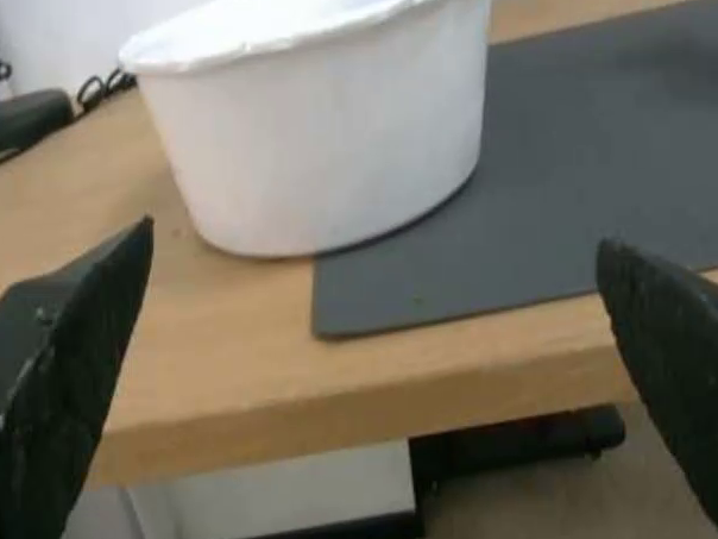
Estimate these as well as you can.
How much distance separates the camera from the surface at <107, 355> (m)? Tell me briefly.
Answer:
Around 0.102 m.
depth of the surface at <561, 525>
Report lengths in m. Tell me briefly.
Answer:
Roughly 1.119 m from the viewpoint.
Give me the range from the camera to the surface at <518, 185>. Report lengths in m. Tell me briefly.
Answer:
Approximately 0.338 m.
